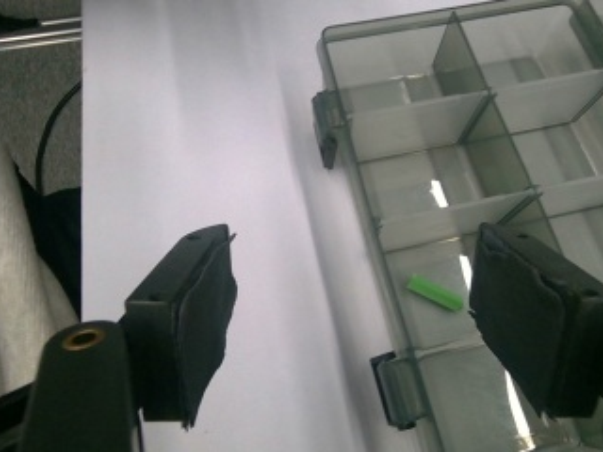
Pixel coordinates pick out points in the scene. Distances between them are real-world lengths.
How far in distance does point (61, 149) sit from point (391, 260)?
1.030m

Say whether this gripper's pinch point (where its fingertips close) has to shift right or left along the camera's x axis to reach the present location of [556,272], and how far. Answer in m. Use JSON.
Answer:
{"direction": "right", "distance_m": 0.032}

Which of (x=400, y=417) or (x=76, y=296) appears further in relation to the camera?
(x=76, y=296)

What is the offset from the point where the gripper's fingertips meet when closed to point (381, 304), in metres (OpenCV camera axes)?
(0.023, 0.029, 0.072)

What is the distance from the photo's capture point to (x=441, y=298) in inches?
7.05

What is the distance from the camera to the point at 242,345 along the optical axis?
0.181 metres

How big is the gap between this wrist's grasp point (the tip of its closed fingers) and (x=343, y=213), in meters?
0.089

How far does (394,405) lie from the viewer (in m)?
0.142

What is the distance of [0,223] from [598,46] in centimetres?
31.5

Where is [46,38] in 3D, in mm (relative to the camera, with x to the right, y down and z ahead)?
(-674, -497, 1104)

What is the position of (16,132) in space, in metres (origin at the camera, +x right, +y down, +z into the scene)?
(-0.691, -0.226, 1.014)

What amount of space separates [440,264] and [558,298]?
0.123 meters

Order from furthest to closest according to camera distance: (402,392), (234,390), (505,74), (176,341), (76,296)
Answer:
(76,296)
(505,74)
(234,390)
(402,392)
(176,341)

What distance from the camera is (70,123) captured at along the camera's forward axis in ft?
3.325

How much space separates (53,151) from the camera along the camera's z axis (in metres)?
0.993

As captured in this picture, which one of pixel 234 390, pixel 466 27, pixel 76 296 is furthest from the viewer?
pixel 76 296

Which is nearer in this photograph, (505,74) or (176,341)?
(176,341)

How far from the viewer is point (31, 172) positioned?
3.203 feet

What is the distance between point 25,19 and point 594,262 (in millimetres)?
1391

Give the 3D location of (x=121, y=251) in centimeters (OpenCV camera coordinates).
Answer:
(-8.6, 1.2, 19.8)

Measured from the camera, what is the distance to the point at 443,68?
208mm

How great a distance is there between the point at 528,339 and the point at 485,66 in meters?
0.195

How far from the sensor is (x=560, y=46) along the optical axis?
8.38 inches

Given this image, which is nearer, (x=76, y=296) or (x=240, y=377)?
(x=240, y=377)

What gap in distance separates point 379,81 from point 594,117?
0.382ft

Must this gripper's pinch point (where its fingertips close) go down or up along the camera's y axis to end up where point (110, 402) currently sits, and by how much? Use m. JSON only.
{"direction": "down", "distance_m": 0.016}

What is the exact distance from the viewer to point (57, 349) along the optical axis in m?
0.064
